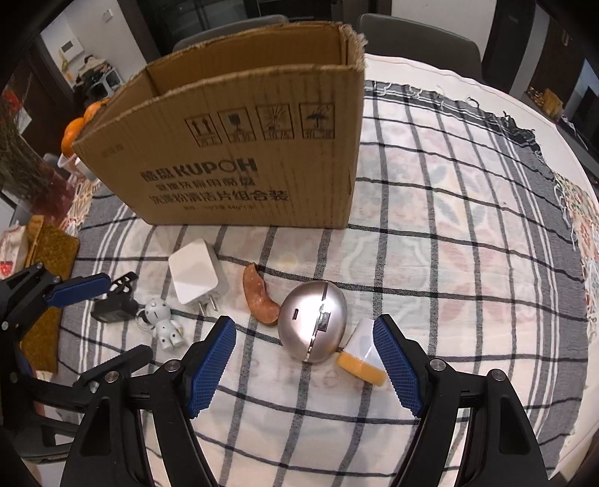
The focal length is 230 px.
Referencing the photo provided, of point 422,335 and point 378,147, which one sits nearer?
point 422,335

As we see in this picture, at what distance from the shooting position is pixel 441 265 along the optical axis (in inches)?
7.53

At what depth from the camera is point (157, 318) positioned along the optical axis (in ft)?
0.583

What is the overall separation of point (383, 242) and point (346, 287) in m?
0.056

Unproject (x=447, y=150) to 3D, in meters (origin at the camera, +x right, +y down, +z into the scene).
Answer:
(0.195, -0.145, 0.241)

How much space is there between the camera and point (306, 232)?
0.216 metres

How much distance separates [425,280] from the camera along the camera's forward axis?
189mm

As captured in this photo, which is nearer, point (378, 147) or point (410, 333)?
point (410, 333)

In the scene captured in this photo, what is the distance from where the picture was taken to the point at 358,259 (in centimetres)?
20.2

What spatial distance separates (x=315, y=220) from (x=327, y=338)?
0.322 ft

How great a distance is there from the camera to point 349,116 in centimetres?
9.5

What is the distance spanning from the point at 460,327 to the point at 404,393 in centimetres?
14.3

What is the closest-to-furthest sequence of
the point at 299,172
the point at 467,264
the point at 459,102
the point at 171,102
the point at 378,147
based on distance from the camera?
the point at 171,102 → the point at 299,172 → the point at 467,264 → the point at 378,147 → the point at 459,102

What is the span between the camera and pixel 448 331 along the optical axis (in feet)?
0.556

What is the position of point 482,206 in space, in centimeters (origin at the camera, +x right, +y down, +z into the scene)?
(21.2, -6.0, 20.8)

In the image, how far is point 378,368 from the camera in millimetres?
135

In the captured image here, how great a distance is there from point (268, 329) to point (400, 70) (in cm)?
53.6

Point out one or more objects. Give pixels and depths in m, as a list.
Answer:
- open cardboard box [240,165]: 0.135 m
- small white figurine keychain [163,318]: 0.181 m
- white charger [197,277]: 0.188 m
- black clip [114,305]: 0.180 m
- silver egg-shaped case [315,322]: 0.159 m
